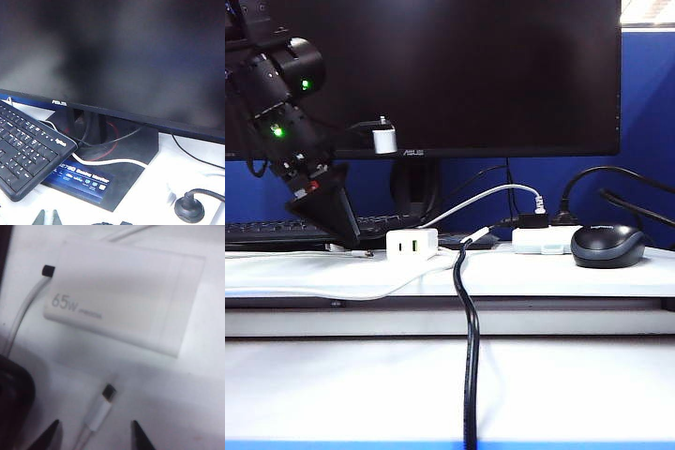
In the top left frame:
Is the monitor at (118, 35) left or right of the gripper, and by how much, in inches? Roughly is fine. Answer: 2 inches right
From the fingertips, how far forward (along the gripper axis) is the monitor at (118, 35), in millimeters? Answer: 247 millimeters
